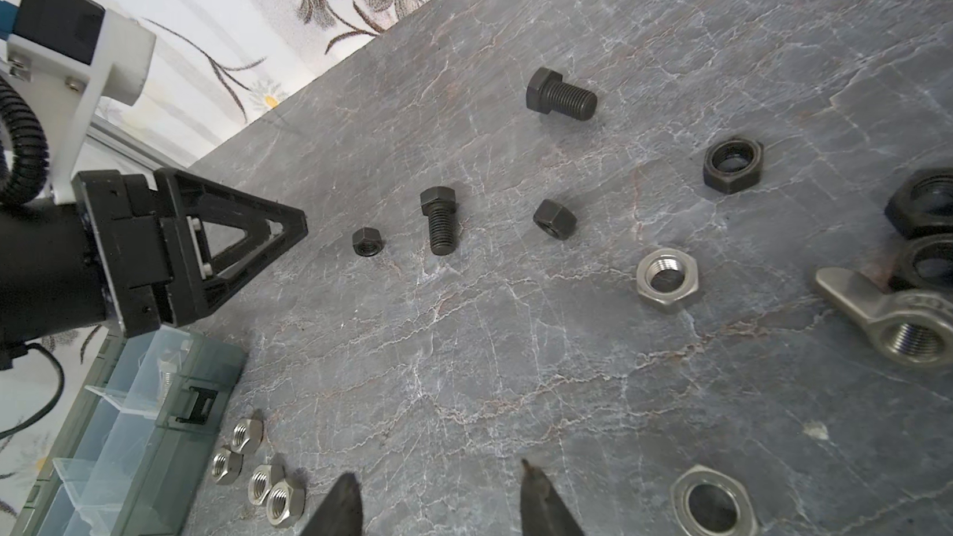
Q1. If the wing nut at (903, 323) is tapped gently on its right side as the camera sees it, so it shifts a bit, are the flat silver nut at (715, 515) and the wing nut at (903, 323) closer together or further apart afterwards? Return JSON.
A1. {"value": "closer together"}

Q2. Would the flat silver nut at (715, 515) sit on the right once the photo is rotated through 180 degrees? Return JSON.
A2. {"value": "no"}

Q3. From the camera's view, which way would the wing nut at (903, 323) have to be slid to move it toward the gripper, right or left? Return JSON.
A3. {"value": "left"}

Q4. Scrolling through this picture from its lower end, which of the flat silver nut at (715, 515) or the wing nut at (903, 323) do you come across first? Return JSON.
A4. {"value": "the flat silver nut"}

